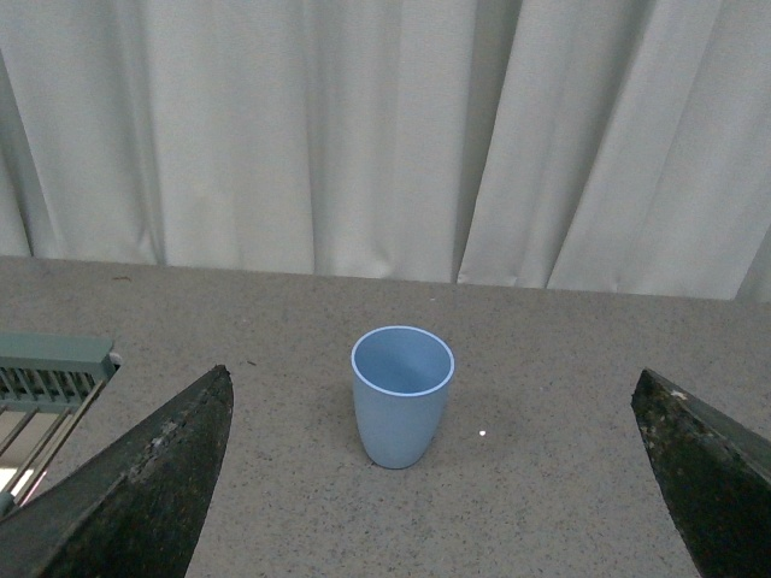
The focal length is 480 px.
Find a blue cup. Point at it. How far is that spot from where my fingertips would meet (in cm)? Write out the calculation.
Where the fingertips would meet: at (426, 397), depth: about 10.2 cm
Blue cup: at (402, 364), depth: about 41.8 cm
Forward = object depth - fingertip depth = 41.8 - 10.2 = 31.6 cm
Right of the fingertips: about 0.7 cm
Down from the fingertips: about 3.8 cm
Distance = sqrt(forward^2 + right^2 + down^2) = sqrt(31.6^2 + 0.7^2 + 3.8^2) = 31.8 cm
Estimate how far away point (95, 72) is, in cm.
52.9
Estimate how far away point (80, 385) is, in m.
0.48
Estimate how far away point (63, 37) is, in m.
0.51
